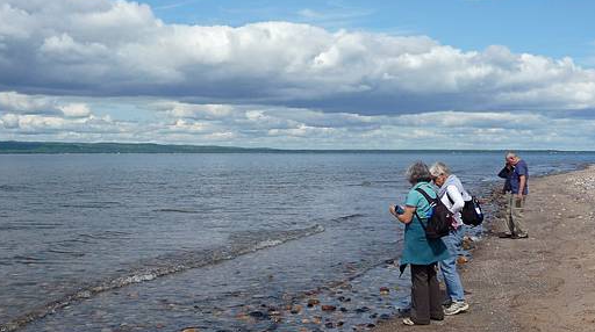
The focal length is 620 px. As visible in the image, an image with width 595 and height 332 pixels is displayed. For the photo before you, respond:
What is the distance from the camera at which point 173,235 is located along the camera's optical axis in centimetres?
2601

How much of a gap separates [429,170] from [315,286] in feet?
18.4

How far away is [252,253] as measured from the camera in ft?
69.7

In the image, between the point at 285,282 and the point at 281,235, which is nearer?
the point at 285,282

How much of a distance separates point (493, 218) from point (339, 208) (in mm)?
11542

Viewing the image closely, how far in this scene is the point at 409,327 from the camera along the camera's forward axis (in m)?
11.6

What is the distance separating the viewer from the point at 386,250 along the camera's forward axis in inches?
878

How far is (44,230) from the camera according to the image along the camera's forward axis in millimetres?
27157

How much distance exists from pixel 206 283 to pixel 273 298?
8.16 ft

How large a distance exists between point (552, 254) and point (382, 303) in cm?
772

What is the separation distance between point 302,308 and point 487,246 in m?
9.97

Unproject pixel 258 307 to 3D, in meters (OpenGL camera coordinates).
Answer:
(-0.87, -3.13, -13.70)

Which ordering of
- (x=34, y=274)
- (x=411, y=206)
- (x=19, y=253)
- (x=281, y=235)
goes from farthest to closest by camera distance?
1. (x=281, y=235)
2. (x=19, y=253)
3. (x=34, y=274)
4. (x=411, y=206)

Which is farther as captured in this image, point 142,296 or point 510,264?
point 510,264

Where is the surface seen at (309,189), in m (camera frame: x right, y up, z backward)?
(1.12, -2.32, -60.06)

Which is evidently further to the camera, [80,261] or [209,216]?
[209,216]

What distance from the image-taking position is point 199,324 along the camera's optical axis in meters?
12.2

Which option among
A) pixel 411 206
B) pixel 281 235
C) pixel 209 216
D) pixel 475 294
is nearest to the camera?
pixel 411 206

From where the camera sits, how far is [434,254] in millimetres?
11373

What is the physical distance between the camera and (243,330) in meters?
11.8

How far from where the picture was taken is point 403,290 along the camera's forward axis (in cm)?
1527

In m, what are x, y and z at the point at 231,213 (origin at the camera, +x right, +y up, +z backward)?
(-3.82, -2.74, -35.95)

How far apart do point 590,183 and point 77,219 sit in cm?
4262
